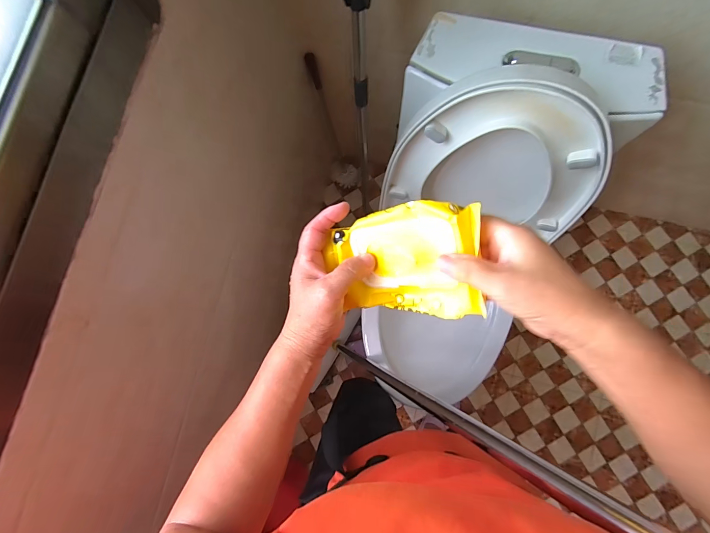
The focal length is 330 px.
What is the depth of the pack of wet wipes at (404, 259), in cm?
29.8
